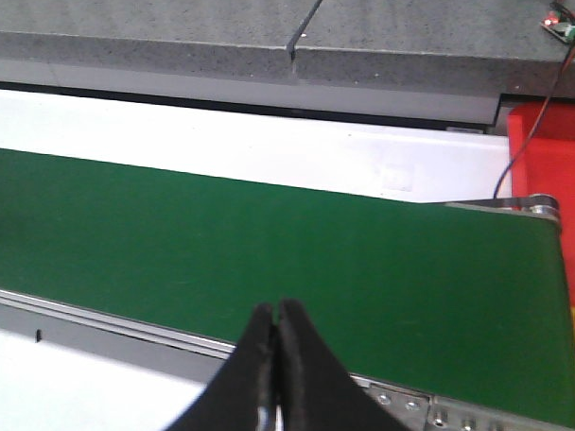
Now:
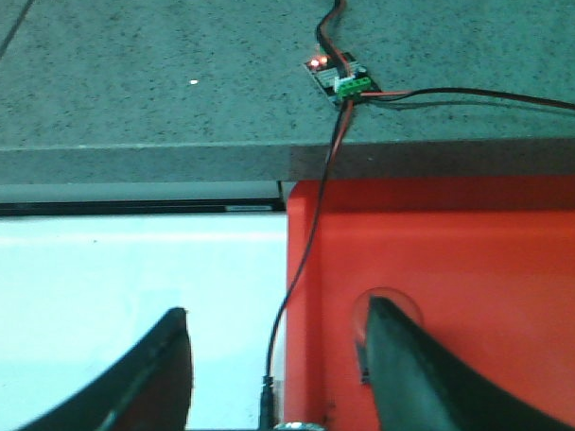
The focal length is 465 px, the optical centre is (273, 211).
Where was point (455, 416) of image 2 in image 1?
on the gripper
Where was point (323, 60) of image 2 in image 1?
[555, 21]
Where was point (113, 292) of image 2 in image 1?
[366, 161]
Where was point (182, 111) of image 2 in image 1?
[450, 39]
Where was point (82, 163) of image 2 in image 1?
[375, 63]
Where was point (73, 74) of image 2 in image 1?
[367, 18]
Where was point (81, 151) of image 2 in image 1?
[381, 53]
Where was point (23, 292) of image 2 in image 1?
[301, 154]
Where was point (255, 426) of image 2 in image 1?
hidden
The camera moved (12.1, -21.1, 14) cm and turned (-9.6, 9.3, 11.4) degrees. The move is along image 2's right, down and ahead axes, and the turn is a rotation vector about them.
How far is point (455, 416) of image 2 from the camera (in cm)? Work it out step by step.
In image 1: it moves with the camera, so can't triangulate
Depth ≈ 6.7 cm
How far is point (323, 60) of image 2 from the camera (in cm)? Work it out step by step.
In image 1: (555, 21)
Lens distortion: small
Without the rotation = (555, 21) rotated by (9.6, -9.3, -11.4) degrees = (431, -105)
Shift in y = -105 - 60 = -165 px
Pixels from centre = -105 - 211 = -316 px
Depth = (focal length * move down - pixels from centre * move ahead) / shift = (465 * (-21.1) - (-316) * 14) / (-165) = (-9811.5 - (-4424)) / (-165) = -5387.5 / (-165) = 32.7 cm
